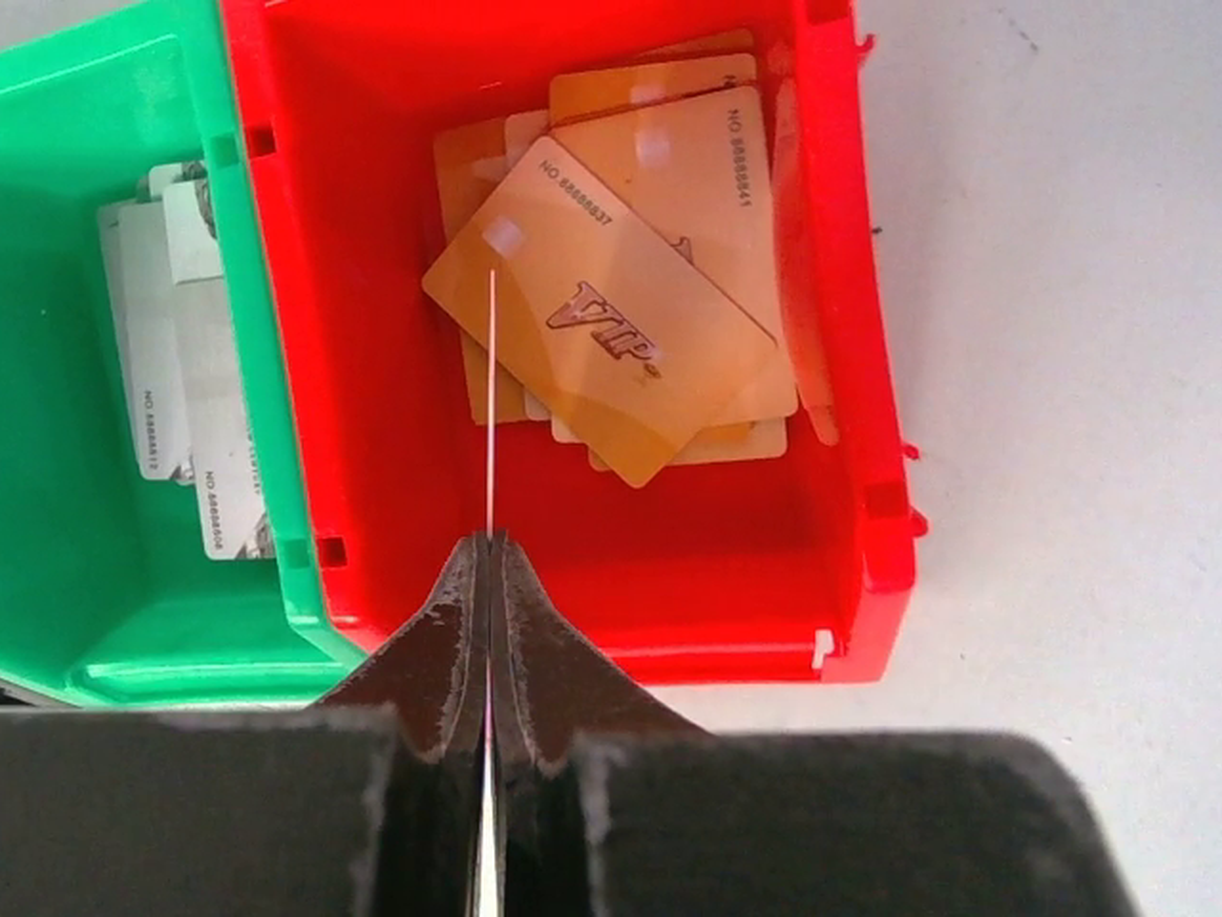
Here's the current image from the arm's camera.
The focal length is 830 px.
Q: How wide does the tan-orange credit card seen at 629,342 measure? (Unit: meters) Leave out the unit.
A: 0.054
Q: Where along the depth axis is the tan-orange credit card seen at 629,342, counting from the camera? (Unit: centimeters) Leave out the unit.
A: 22.5
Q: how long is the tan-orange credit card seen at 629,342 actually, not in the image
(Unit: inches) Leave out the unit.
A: 3.4
